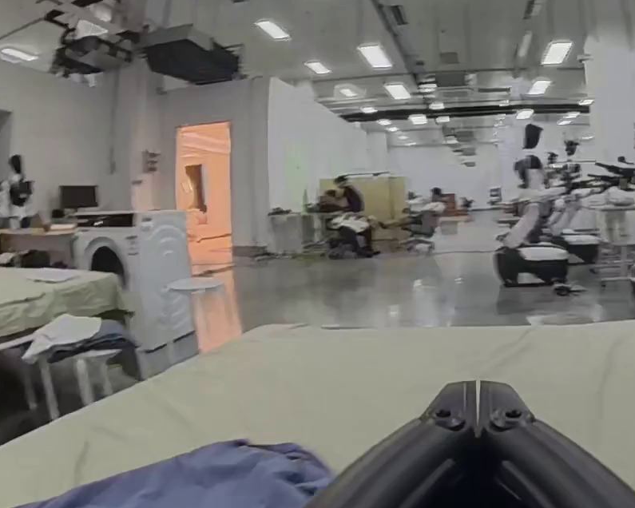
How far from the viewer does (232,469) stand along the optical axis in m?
0.570

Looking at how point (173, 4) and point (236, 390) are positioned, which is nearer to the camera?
point (236, 390)

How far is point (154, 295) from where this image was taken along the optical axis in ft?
9.273

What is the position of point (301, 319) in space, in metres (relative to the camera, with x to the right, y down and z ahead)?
(-0.146, 0.539, 3.792)

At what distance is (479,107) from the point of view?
784.2cm

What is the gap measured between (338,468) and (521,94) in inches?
346.63

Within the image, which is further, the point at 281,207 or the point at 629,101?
the point at 281,207

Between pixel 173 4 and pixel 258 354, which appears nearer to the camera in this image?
pixel 258 354

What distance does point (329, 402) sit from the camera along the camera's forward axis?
863 millimetres

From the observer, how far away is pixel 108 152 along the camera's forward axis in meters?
7.917

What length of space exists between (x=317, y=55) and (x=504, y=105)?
12.825 ft

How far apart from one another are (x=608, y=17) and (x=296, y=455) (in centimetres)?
721.7

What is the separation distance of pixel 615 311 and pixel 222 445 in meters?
3.090

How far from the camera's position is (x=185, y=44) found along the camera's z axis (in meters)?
6.557

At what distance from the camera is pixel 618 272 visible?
12.975ft

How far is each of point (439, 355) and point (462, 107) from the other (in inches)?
310.39

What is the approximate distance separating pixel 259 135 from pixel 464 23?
182.05 inches

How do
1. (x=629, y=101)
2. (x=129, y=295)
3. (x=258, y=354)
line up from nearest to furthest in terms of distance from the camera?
(x=258, y=354)
(x=129, y=295)
(x=629, y=101)

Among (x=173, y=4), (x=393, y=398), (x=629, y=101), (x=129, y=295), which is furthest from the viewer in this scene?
(x=173, y=4)

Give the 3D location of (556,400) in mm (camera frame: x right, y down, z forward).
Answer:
(406, 280, 714)

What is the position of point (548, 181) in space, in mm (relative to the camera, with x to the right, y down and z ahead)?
(2210, -685, 3939)

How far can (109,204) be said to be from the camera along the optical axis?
26.090ft

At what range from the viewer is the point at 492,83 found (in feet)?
26.384
